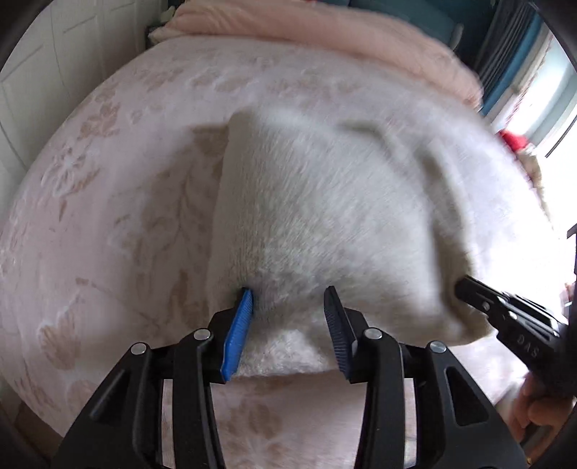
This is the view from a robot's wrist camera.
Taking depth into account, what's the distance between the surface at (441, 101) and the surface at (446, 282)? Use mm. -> 882 mm
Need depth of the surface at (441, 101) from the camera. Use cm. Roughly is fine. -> 61 cm
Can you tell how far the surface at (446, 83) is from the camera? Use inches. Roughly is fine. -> 29 in
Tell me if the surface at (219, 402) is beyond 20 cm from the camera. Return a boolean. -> false
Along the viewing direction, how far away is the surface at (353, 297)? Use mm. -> 129 mm
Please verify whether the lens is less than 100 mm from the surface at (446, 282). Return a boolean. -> false
